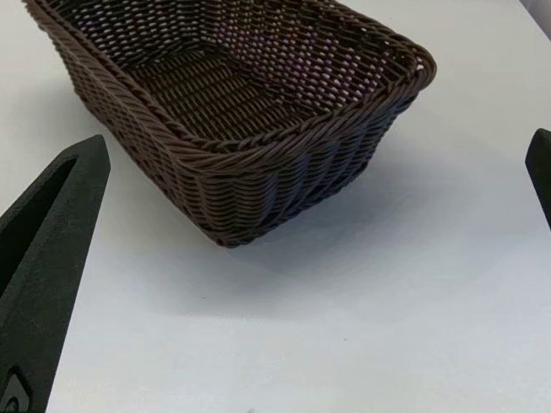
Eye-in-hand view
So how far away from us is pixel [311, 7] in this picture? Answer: 0.406 m
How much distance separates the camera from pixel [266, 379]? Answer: 0.281 m
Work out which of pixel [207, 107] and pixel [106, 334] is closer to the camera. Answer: Pixel [106, 334]
